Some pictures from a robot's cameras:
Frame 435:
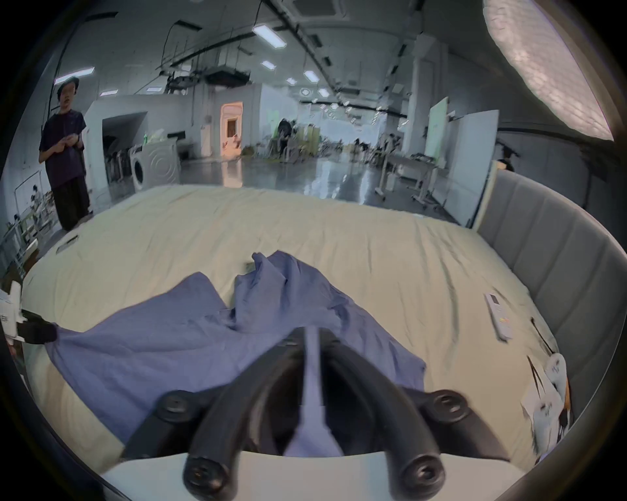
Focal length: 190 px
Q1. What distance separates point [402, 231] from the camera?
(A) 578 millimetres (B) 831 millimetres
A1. (A) 578 millimetres

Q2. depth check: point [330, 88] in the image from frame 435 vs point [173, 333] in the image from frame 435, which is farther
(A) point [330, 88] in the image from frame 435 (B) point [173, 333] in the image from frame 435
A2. (A) point [330, 88] in the image from frame 435

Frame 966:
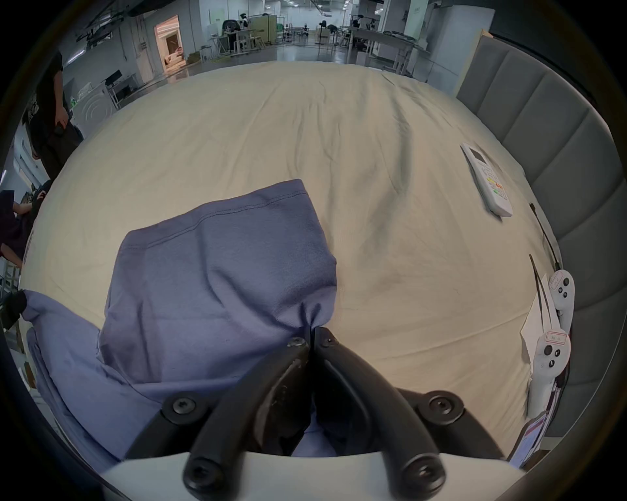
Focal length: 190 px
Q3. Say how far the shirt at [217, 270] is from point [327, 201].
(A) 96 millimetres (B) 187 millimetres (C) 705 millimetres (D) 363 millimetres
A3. (A) 96 millimetres

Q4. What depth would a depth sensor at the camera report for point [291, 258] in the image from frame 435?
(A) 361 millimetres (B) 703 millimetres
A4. (A) 361 millimetres

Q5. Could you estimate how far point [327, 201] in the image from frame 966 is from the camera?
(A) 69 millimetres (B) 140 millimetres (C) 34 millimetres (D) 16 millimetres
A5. (B) 140 millimetres

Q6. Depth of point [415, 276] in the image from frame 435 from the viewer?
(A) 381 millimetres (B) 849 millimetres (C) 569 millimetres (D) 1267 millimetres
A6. (A) 381 millimetres

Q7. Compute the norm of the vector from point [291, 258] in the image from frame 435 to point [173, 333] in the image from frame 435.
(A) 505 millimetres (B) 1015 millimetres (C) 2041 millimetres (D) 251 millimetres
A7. (D) 251 millimetres

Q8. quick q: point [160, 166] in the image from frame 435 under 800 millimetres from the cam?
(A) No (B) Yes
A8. (A) No

